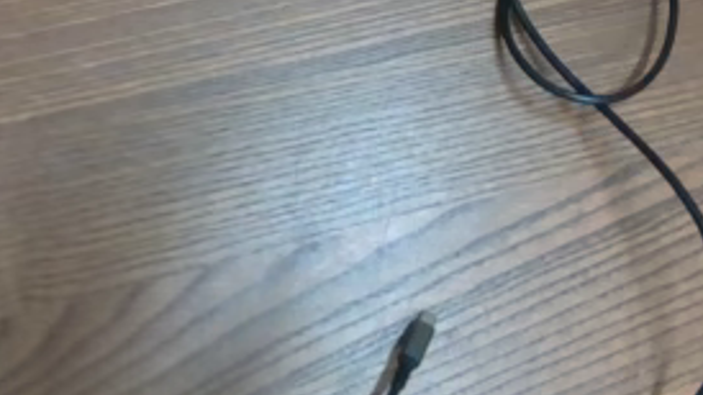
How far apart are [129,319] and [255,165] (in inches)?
3.71

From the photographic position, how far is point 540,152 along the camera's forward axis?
0.44 metres

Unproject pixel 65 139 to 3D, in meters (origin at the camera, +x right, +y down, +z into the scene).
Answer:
(-0.138, -0.028, 0.407)

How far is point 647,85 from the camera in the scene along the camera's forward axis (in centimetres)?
45.3

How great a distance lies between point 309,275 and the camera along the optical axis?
16.34 inches

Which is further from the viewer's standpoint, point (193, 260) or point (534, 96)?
point (534, 96)

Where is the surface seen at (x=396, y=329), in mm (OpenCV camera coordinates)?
(22, 65, 417)

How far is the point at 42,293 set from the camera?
1.304 feet

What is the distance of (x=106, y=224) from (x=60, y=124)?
0.05 m

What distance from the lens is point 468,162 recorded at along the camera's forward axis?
43.3 centimetres

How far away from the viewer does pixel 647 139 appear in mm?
449

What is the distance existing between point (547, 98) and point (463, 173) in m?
0.06

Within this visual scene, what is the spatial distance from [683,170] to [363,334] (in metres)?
0.20

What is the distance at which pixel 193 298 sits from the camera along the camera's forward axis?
0.41m

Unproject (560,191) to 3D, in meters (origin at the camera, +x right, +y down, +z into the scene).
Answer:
(0.111, -0.004, 0.438)

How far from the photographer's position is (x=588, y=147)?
0.44m

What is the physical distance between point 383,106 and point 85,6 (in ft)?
0.52

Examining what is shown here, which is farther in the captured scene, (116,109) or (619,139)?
(619,139)

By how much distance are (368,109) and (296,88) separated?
3.8 cm

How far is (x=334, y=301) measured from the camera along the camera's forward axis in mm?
415

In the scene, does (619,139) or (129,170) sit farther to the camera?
(619,139)
